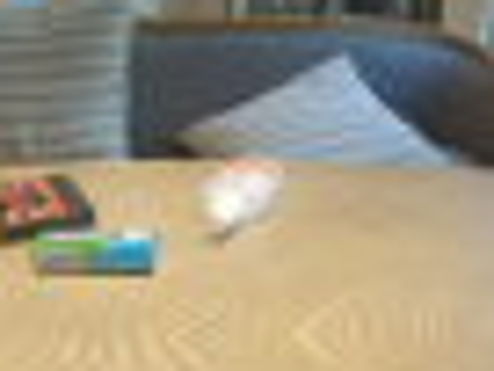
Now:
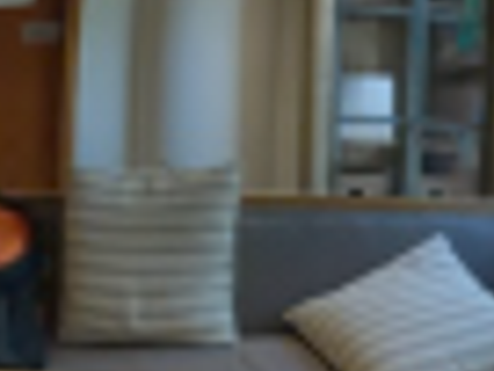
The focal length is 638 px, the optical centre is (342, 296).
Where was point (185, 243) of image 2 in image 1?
[77, 68]
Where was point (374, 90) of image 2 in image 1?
out of view
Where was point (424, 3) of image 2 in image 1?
out of view
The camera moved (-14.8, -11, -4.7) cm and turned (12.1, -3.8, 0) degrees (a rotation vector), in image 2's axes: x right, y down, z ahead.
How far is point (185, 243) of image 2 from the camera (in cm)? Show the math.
In image 1: (77, 68)
Lens distortion: too large to triangulate
Depth ≈ 145.9 cm
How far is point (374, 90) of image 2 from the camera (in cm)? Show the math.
In image 1: out of view, so can't triangulate
Depth ≈ 246.1 cm
